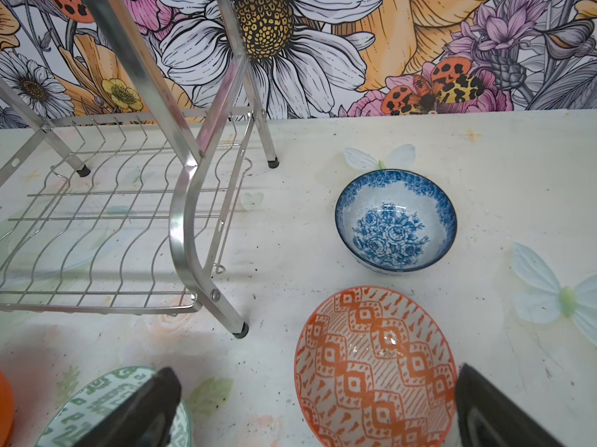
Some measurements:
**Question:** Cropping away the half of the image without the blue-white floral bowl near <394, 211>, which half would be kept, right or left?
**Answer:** right

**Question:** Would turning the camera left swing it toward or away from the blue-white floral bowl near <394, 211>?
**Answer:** away from

